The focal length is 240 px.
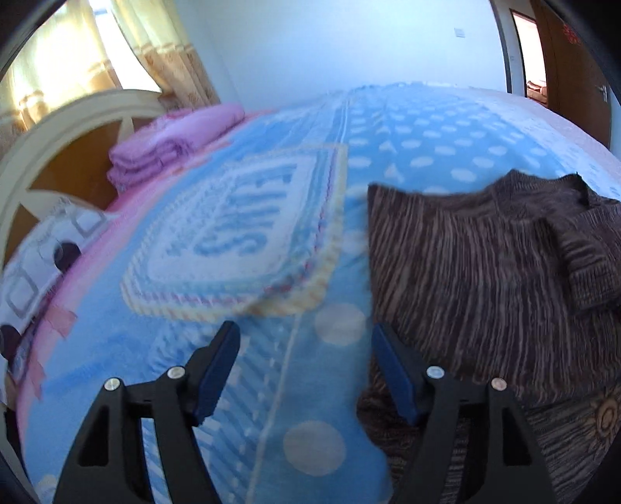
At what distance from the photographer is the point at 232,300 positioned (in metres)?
0.173

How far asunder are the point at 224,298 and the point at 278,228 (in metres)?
0.084

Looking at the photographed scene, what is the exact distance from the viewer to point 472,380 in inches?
3.41

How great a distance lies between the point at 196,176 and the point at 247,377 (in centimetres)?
45.3

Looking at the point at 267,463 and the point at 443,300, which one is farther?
the point at 443,300

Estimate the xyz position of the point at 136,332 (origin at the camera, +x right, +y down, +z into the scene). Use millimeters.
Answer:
(-156, 64, 176)

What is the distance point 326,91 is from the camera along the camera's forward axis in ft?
5.297

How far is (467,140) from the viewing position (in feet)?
0.873

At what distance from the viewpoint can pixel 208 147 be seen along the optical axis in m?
0.644

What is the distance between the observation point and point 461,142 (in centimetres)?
26.8

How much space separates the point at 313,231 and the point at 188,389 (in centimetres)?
16.3

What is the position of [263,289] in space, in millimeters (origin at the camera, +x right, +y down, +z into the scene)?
(-29, 18, 172)

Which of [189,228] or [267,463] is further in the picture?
[189,228]

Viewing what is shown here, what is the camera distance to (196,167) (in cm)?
50.0

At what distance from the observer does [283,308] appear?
15.5 centimetres

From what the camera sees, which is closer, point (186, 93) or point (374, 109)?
point (374, 109)

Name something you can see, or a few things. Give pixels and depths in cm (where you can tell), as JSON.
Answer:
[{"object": "folded pink bedding", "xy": [167, 143], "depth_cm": 63.9}, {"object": "blue polka-dot blanket", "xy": [241, 387], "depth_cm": 12.2}, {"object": "headboard", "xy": [46, 154]}]

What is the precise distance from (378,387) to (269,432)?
0.201 feet
